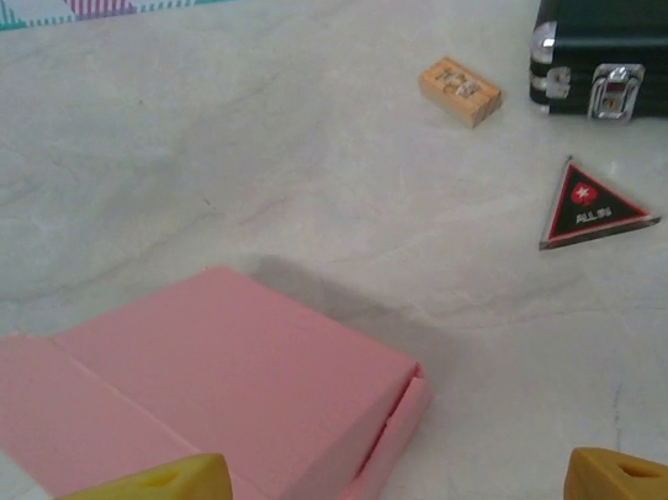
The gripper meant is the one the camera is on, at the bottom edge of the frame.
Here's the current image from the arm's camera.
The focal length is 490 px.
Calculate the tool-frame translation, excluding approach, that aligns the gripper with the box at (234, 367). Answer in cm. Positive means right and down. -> (-7.2, 5.4)
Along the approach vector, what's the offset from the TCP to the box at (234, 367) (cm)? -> 11.5
